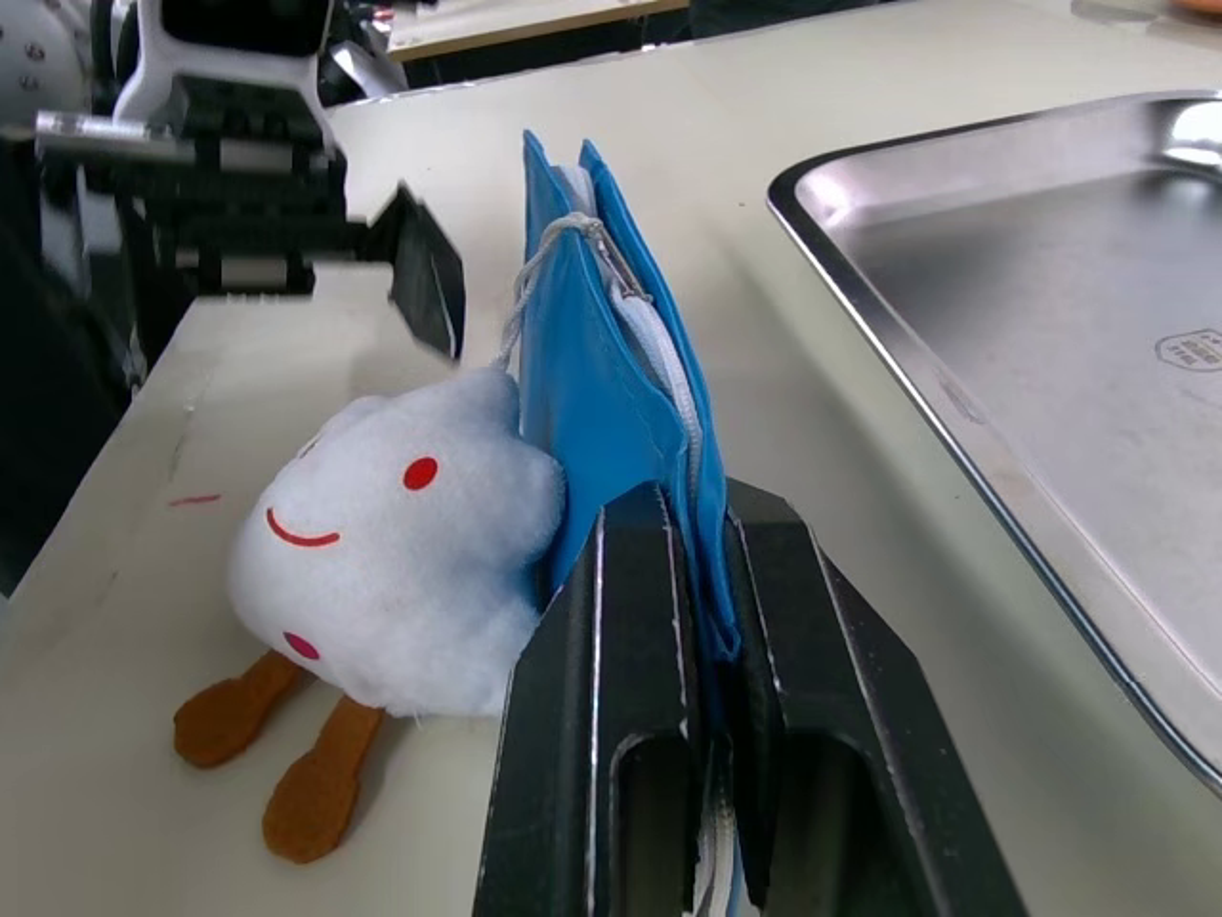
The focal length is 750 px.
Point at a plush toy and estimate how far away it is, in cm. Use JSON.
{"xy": [384, 554], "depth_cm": 14.8}
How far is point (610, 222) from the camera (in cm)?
13.7
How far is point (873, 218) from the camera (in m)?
0.312
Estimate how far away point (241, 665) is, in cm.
18.0
